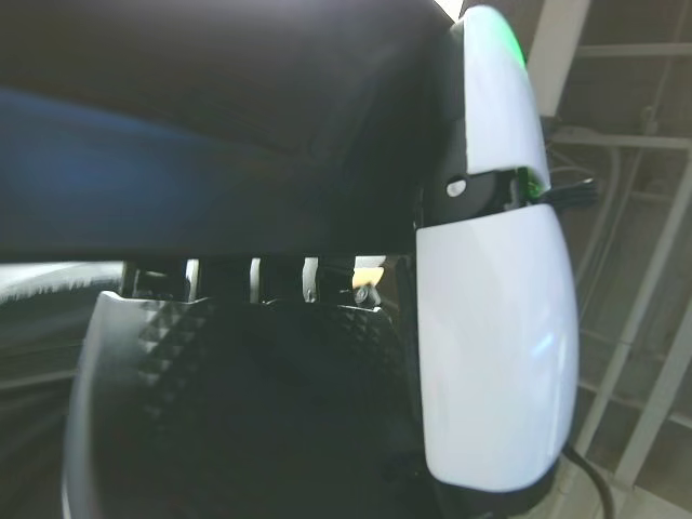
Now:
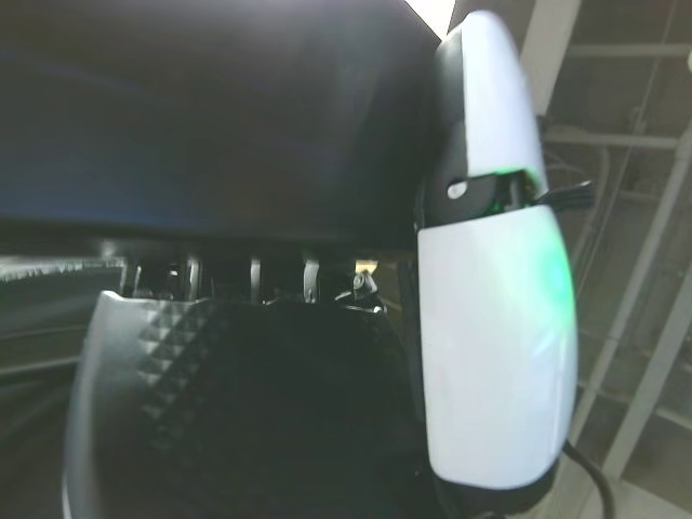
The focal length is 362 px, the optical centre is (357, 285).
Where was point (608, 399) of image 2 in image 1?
[620, 404]
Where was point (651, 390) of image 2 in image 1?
[665, 395]
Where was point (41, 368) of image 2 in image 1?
[49, 382]
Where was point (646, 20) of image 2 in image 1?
[657, 18]
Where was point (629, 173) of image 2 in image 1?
[641, 174]
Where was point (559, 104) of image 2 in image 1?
[568, 105]
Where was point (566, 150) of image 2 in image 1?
[575, 152]
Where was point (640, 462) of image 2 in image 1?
[654, 468]
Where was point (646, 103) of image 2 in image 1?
[657, 103]
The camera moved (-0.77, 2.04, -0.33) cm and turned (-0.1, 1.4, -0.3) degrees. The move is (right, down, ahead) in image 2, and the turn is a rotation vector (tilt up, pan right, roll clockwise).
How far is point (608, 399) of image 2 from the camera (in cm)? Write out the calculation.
Match in image 1: (620, 404)
Lens distortion: too large to triangulate
Depth: about 214.3 cm
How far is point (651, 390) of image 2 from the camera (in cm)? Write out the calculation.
Match in image 1: (665, 395)
Lens distortion: too large to triangulate
Depth: about 198.6 cm
